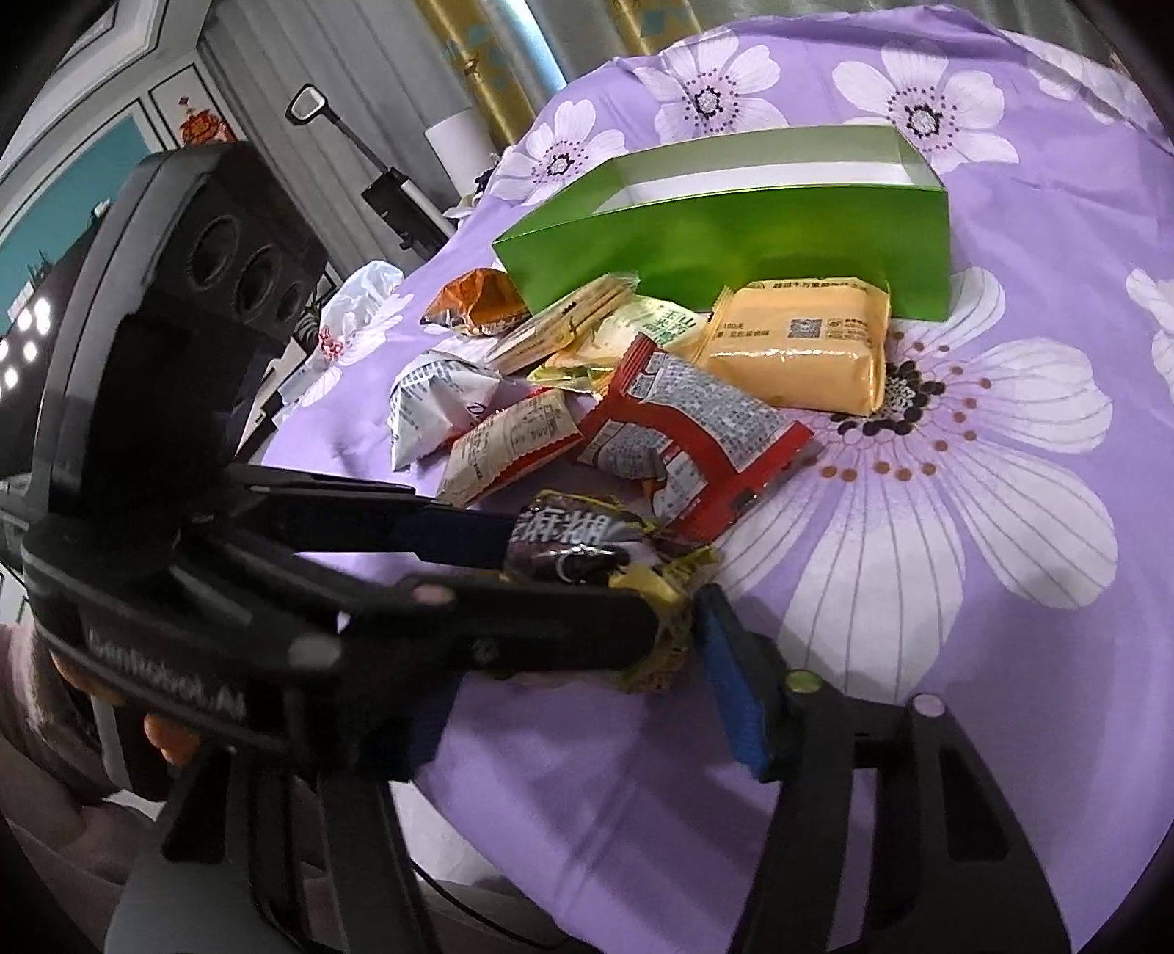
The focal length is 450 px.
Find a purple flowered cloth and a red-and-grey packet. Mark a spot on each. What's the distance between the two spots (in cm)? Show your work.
Purple flowered cloth: pixel (972, 544), depth: about 10.1 cm
Red-and-grey packet: pixel (703, 445), depth: about 14.3 cm
Offset across the image: about 8.8 cm
Depth offset = 14.3 - 10.1 = 4.2 cm
Straight-line distance = sqrt(offset across the image^2 + depth offset^2) = sqrt(8.8^2 + 4.2^2) = 9.8 cm
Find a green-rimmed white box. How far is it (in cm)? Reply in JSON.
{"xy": [698, 216], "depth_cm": 19.0}
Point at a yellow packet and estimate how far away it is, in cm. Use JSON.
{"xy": [797, 343], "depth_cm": 15.3}
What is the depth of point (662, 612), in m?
0.098
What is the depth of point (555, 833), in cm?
9.9
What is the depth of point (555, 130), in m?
0.608
